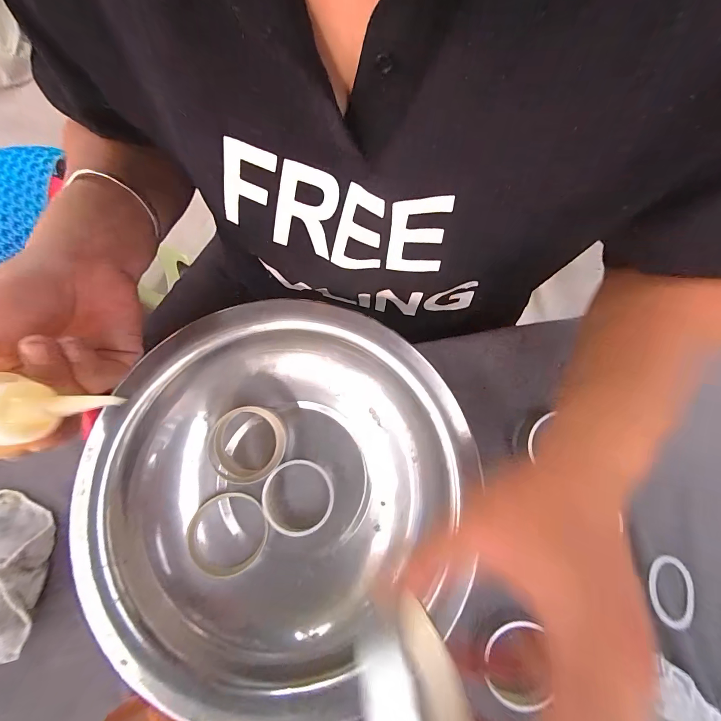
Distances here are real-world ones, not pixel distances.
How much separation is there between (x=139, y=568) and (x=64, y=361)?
17.4 centimetres

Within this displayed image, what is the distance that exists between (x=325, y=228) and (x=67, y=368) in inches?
7.15

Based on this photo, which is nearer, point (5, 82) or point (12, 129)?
point (5, 82)

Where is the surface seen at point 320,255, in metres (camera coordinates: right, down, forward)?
(-0.031, -0.082, 0.250)

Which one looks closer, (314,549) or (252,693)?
(252,693)

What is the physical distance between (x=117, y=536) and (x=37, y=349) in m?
0.164

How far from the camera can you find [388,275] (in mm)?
251

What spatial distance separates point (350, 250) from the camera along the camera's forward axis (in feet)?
0.763

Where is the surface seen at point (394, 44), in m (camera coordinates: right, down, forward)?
(0.015, -0.144, 0.147)

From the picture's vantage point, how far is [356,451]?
31.9 centimetres

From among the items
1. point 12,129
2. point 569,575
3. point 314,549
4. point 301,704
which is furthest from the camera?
point 12,129

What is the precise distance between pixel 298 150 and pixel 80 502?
0.303 meters

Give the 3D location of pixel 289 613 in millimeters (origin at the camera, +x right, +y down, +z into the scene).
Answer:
(-57, 202, 261)

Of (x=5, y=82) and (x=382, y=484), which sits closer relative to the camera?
(x=382, y=484)

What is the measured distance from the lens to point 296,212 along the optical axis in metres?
0.232

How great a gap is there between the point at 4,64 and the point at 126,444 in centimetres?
163.6

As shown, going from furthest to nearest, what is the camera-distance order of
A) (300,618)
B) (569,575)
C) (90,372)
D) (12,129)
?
(12,129) > (300,618) > (90,372) > (569,575)

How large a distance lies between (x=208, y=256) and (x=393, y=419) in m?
0.400

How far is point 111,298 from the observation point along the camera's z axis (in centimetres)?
21.9

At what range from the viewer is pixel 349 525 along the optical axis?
0.296 m

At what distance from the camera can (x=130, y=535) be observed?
9.98 inches

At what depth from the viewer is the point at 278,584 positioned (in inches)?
10.79

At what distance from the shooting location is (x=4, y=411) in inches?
5.80
